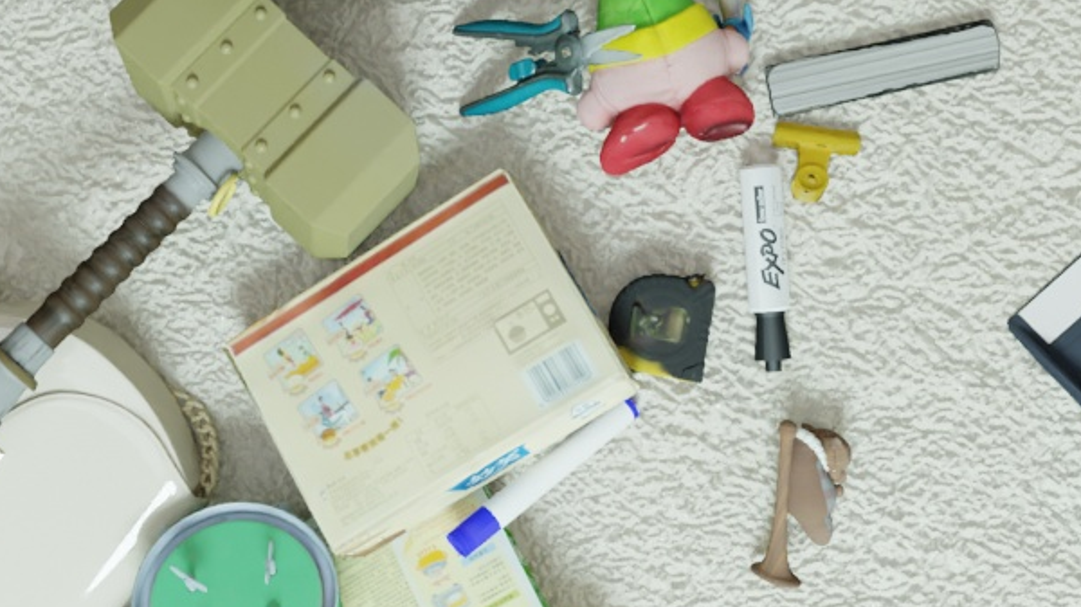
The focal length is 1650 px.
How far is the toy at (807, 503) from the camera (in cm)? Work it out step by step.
Edges: (817, 426), (786, 588)
Real size parallel to the image plane ~ 10.0 cm
Size in the image = sqrt((817 - 786)**2 + (588 - 426)**2) = 165 px
Distance = focal length * real size / size in the image = 1650 * 10.0 / 165 = 100.0 cm
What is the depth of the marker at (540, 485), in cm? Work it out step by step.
Edges: (453, 549), (636, 400)
Real size parallel to the image plane ~ 14.4 cm
Size in the image = sqrt((636 - 453)**2 + (549 - 400)**2) = 236 px
Distance = focal length * real size / size in the image = 1650 * 14.4 / 236 = 100.7 cm
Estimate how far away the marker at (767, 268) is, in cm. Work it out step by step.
Edges: (761, 164), (774, 372)
Real size parallel to the image plane ~ 12.6 cm
Size in the image = sqrt((774 - 761)**2 + (372 - 164)**2) = 208 px
Distance = focal length * real size / size in the image = 1650 * 12.6 / 208 = 100.0 cm
